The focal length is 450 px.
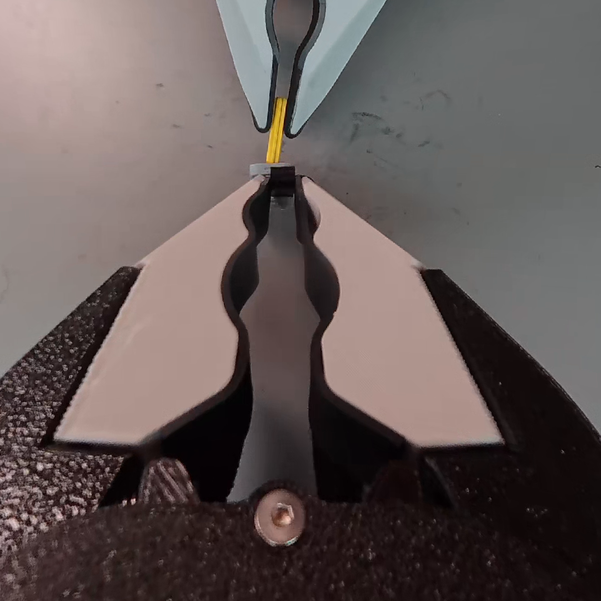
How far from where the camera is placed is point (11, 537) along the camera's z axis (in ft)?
0.190

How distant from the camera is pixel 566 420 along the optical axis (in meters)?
0.072

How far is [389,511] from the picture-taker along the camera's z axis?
0.058 m

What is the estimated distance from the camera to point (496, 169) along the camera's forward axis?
172mm

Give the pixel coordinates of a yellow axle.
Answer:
[277,129]

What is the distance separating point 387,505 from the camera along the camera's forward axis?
0.190 feet

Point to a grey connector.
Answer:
(259, 170)

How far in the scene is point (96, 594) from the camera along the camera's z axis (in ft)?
0.166

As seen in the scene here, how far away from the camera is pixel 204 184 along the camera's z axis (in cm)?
16.8

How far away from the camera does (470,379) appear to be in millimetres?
77
